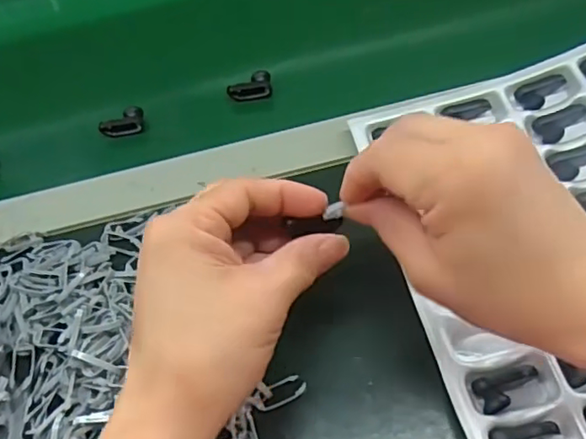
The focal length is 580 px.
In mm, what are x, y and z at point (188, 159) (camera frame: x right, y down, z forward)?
(-76, -43, 420)

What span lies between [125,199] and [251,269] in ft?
0.63

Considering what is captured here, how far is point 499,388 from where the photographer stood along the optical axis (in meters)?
0.31

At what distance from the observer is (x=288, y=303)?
0.896 ft

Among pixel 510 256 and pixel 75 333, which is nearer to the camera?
pixel 510 256

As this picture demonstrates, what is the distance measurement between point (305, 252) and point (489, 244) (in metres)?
0.09

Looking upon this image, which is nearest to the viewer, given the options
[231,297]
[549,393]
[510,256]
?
[510,256]

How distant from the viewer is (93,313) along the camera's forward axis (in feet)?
1.16

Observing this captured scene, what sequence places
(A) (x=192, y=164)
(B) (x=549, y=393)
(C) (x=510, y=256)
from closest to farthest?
(C) (x=510, y=256), (B) (x=549, y=393), (A) (x=192, y=164)

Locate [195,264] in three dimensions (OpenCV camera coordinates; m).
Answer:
(-0.043, 0.020, 0.253)

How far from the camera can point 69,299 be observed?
0.37 metres

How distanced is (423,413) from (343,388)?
0.151ft

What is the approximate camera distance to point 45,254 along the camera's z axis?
39.9cm

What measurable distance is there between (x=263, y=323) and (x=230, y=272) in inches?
1.08

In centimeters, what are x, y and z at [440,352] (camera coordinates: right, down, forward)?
(8.2, 7.4, 32.4)

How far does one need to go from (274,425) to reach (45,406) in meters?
0.14

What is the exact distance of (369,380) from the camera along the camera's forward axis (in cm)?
33.8

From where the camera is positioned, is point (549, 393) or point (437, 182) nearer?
point (437, 182)

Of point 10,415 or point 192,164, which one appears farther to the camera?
point 192,164

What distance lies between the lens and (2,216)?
421 millimetres

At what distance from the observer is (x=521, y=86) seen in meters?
0.41

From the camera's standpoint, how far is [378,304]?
35.5 cm

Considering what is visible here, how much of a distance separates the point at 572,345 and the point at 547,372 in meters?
0.09
